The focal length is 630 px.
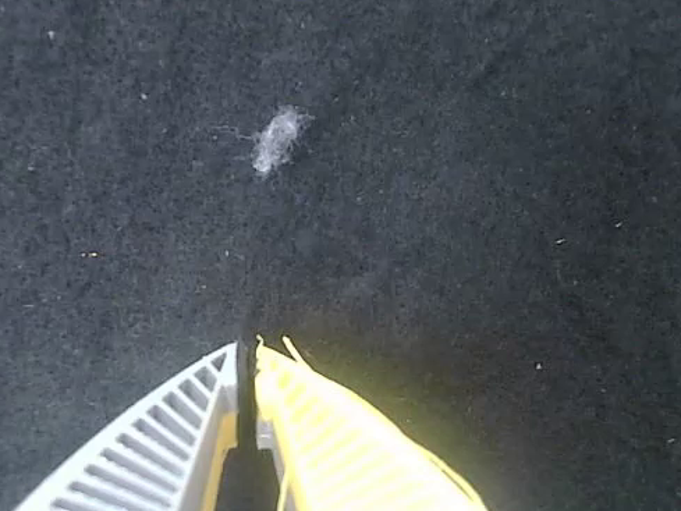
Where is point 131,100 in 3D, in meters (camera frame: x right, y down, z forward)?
(-0.048, -0.036, 0.146)

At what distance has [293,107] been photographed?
149 mm

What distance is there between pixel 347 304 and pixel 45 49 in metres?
0.091

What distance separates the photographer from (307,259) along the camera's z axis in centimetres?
14.6

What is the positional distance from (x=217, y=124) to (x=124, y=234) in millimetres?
33

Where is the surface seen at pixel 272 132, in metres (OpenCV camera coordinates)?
(-0.016, -0.029, 0.148)

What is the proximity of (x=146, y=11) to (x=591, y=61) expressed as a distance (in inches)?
4.19

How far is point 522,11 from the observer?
157 millimetres

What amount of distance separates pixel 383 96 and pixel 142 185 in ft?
0.197

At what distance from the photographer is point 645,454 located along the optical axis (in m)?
0.148

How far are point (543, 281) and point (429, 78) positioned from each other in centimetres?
5.5

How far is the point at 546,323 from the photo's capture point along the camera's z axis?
149 mm

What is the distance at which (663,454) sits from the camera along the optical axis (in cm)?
14.9

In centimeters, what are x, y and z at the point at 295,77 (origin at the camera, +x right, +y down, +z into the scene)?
(-1.1, -4.2, 15.0)

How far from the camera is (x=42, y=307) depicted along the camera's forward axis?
14.0 centimetres

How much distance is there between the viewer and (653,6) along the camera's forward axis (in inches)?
6.31

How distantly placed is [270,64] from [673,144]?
0.321ft

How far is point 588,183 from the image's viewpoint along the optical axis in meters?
0.154
